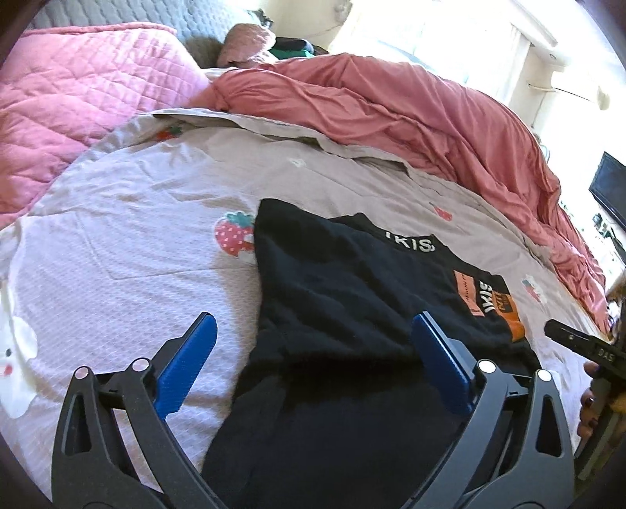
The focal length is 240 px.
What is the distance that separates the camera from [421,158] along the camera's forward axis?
610 millimetres

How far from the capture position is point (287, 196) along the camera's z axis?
1.074 ft

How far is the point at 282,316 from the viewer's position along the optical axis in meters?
0.158

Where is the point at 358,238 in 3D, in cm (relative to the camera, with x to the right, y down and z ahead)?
(4.7, -1.2, 24.1)

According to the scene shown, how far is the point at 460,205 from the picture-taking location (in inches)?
20.80

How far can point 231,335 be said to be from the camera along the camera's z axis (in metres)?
0.157

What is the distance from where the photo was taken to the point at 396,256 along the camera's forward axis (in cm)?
24.9

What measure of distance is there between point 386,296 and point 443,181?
1.727 ft

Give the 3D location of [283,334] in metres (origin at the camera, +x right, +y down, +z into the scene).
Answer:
(-0.019, 0.053, 0.146)

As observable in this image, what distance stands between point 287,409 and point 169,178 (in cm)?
30.5

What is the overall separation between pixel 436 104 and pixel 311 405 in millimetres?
710

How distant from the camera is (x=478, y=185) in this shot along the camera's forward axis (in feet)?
1.892

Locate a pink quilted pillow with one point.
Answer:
(78, 98)

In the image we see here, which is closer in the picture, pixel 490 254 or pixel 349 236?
pixel 349 236

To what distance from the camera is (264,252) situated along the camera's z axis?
0.203 meters

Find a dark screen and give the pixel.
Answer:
(610, 192)

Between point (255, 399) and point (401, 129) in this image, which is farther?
point (401, 129)

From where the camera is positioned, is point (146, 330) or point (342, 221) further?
point (342, 221)

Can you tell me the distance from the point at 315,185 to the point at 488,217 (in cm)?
50.2
